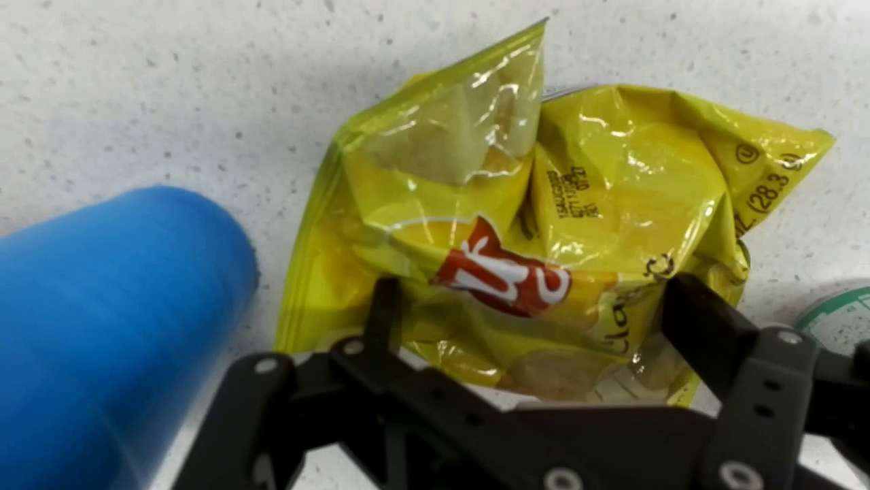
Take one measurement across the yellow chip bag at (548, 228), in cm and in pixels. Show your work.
Physical span ≈ 9.2 cm
Endpoints: (488, 385), (603, 86)
Span in pixels = √((603 - 488)² + (385 - 86)²) = 320 px
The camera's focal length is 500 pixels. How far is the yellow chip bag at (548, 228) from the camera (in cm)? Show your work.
Depth = focal length × physical span / span in pixels = 500 × 9.2 / 320 = 14.4 cm
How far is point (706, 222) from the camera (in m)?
0.13
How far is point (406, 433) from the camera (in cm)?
9.0
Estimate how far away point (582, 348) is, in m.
0.14
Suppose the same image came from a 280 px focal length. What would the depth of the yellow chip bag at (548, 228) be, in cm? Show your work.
Depth = focal length × physical span / span in pixels = 280 × 9.2 / 320 = 8.1 cm
